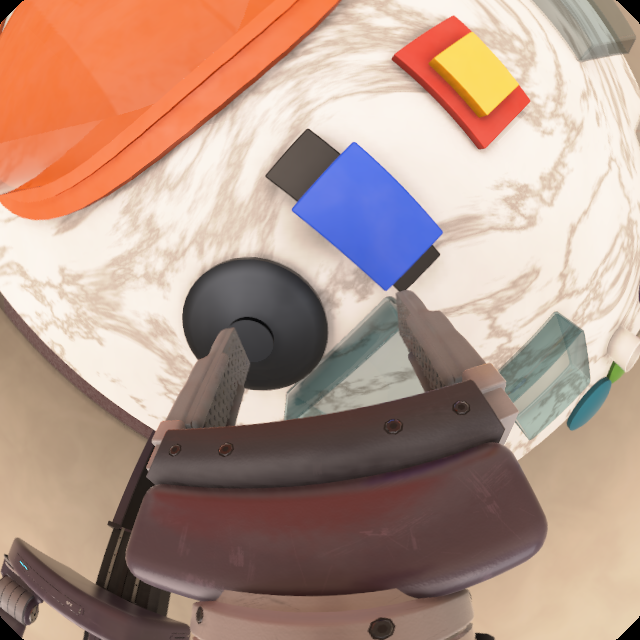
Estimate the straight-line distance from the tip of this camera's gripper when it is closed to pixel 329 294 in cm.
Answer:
14.6

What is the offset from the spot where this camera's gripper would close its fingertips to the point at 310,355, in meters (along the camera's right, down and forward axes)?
(-0.010, 0.036, 0.158)

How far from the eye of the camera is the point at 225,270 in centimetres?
26.1

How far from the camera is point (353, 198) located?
17.5 cm

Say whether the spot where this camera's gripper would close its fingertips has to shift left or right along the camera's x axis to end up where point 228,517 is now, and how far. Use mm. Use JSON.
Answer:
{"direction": "left", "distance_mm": 18}

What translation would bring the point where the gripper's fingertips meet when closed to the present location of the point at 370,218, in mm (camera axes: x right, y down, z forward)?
(38, -81, 28)

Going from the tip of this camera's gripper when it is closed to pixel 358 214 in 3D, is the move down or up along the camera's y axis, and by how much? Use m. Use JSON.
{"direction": "up", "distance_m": 0.083}

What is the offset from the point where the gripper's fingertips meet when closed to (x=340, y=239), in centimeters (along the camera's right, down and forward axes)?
(1.6, -6.6, 3.5)

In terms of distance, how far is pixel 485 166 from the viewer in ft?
0.736

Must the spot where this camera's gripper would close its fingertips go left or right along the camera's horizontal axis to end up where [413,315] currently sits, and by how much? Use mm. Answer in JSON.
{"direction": "right", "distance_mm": 45}

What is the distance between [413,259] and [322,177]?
0.095 metres

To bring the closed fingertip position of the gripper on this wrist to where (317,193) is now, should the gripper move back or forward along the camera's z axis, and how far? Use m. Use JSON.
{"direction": "forward", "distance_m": 0.019}

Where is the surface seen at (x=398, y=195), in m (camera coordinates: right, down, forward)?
(0.058, -0.092, 0.174)

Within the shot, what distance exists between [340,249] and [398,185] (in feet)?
0.217

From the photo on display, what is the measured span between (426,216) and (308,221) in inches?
3.58

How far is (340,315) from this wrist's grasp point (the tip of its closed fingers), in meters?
0.157

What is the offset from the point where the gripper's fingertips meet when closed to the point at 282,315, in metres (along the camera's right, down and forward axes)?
(-0.039, -0.011, 0.130)

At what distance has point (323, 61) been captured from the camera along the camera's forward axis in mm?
174

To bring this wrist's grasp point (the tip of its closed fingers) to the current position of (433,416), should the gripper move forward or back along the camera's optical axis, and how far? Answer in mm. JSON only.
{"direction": "back", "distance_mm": 97}

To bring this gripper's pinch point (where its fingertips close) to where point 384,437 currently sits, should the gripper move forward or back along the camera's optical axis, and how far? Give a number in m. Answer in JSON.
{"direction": "back", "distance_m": 0.098}
